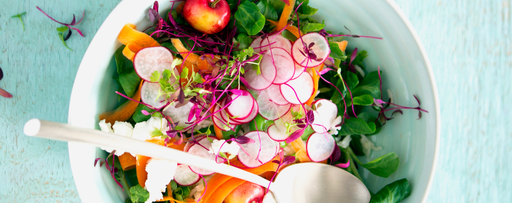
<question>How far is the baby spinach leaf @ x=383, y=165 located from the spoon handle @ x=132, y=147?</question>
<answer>195 mm</answer>
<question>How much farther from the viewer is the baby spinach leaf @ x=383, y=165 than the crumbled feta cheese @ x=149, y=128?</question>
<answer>38 mm</answer>
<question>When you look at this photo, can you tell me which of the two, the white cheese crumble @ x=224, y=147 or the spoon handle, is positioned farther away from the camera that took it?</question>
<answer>the white cheese crumble</answer>
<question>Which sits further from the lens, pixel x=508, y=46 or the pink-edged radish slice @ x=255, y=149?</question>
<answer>pixel x=508, y=46</answer>
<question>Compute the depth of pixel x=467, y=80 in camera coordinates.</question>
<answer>324 mm</answer>
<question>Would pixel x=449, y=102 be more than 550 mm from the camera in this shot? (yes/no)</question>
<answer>no</answer>
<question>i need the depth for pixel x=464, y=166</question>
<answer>324 mm</answer>
